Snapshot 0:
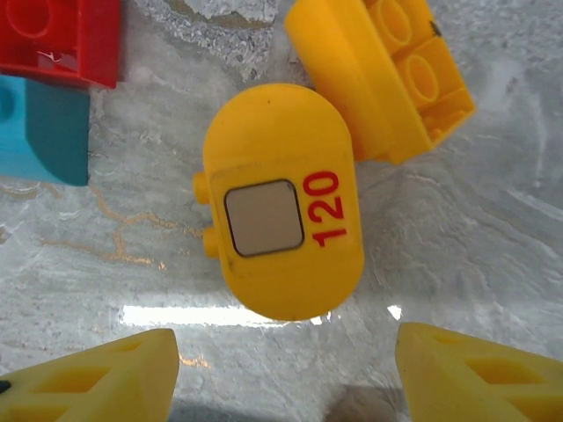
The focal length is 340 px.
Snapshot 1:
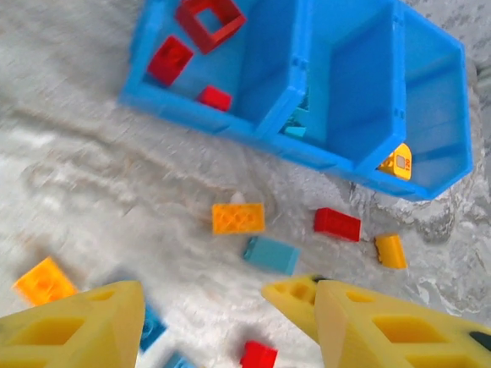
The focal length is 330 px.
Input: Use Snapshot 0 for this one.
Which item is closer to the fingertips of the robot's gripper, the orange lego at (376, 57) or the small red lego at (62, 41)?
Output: the orange lego
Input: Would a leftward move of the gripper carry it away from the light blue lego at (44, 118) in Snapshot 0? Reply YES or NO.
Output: NO
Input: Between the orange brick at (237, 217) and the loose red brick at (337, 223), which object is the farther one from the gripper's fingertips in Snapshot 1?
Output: the loose red brick
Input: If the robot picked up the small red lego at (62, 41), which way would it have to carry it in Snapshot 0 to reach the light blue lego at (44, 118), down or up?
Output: down
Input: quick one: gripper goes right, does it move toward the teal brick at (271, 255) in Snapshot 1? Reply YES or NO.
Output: YES
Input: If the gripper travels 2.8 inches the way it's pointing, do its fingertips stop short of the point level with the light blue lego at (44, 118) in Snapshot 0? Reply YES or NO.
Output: NO
